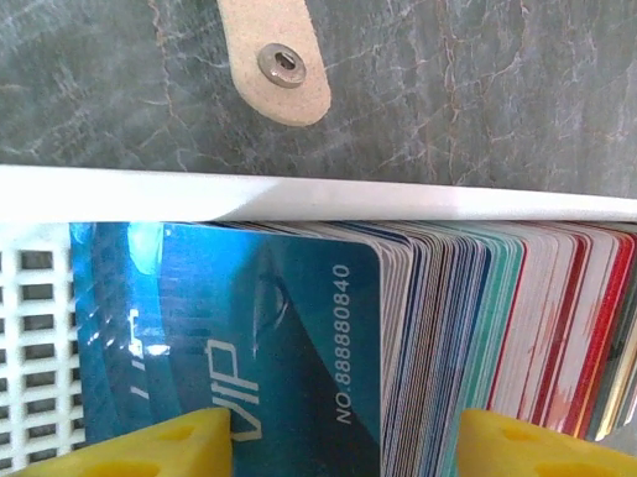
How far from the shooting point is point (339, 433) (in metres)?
0.085

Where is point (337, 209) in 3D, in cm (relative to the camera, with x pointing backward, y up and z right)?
(-9.8, 0.6, 0.4)

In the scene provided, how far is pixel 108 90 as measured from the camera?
0.358 feet

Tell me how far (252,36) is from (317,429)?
0.255ft

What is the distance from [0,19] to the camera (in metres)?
0.097

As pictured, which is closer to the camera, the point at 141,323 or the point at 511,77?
the point at 141,323

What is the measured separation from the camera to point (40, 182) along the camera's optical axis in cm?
7.1

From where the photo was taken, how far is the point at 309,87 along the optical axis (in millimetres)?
101

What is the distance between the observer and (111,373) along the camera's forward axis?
0.349 feet

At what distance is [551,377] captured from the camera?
0.143m

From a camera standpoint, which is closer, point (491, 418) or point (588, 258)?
point (491, 418)

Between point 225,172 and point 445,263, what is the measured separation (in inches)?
2.42

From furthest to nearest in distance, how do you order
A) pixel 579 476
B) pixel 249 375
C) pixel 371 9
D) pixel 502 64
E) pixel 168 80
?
pixel 502 64 > pixel 371 9 > pixel 168 80 > pixel 249 375 > pixel 579 476

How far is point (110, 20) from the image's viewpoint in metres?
0.106

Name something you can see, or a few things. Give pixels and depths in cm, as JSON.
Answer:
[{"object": "blue VIP card", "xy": [256, 329], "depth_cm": 8.6}, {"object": "white tray", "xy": [318, 199], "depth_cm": 9.5}, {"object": "credit cards", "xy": [528, 316], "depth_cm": 12.7}]

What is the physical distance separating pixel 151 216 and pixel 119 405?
51 millimetres

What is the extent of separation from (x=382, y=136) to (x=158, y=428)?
10.4 centimetres

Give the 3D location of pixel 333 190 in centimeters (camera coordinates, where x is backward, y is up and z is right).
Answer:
(-9.6, 0.9, 0.3)
